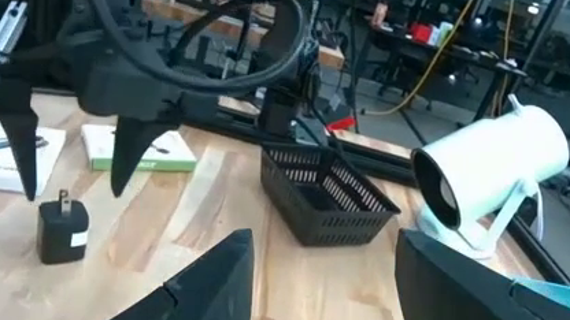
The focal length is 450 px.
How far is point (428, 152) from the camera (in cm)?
50.9
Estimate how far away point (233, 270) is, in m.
0.081
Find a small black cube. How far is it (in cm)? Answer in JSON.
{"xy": [63, 215], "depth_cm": 33.3}
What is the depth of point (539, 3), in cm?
401.1
